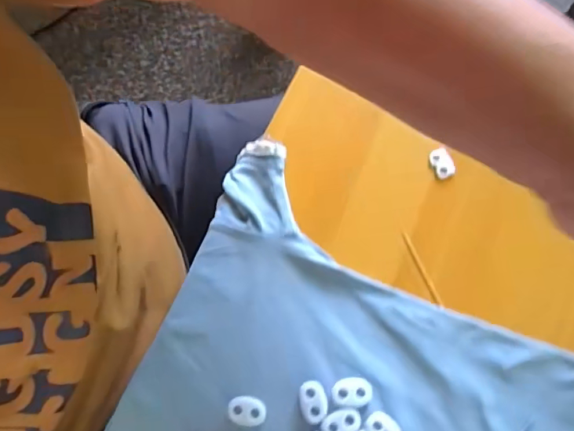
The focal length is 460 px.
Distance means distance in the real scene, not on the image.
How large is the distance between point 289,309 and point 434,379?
3.72 inches

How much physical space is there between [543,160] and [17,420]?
0.784 feet

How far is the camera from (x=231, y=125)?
410mm

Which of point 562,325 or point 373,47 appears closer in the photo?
point 373,47

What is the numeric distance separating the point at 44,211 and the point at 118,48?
0.891m

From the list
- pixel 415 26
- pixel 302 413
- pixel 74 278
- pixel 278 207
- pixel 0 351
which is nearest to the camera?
pixel 415 26

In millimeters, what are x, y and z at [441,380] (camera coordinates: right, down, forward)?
(90, 96, 265)

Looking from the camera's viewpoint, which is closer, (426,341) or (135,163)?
(426,341)

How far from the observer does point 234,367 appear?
0.275m

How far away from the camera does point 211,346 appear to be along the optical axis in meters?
0.279

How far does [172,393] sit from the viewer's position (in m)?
0.273

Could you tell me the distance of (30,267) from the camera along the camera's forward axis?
8.27 inches

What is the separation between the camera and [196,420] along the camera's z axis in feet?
0.876

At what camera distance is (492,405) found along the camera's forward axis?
259 mm

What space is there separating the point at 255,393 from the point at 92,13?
1008mm

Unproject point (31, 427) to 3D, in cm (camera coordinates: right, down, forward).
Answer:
(-11.6, 9.7, 21.0)

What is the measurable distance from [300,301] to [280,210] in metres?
0.060

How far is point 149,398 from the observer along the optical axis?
0.903ft

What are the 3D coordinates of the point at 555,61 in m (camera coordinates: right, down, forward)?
(0.077, -0.044, 0.132)

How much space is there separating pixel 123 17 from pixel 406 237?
955 millimetres

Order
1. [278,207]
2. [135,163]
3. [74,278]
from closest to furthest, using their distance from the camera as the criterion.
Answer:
[74,278] < [278,207] < [135,163]

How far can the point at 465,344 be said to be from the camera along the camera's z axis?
0.268 meters

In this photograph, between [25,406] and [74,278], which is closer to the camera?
[25,406]
